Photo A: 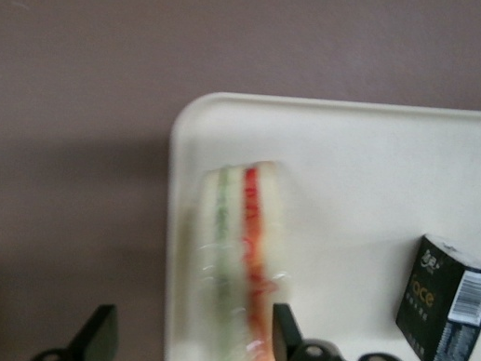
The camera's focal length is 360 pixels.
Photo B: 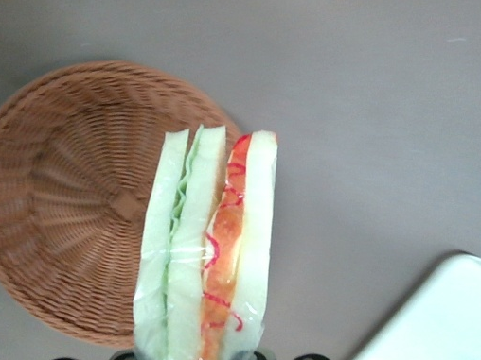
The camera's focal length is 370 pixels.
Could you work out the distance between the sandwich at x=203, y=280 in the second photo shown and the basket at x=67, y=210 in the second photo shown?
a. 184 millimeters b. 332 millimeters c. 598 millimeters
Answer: b
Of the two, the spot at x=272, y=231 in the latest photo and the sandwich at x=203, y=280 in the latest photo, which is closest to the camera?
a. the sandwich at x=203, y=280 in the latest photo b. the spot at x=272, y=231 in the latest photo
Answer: a
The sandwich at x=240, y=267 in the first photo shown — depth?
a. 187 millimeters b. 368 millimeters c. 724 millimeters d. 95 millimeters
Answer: a
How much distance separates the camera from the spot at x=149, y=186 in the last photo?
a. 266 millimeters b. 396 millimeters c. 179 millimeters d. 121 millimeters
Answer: b
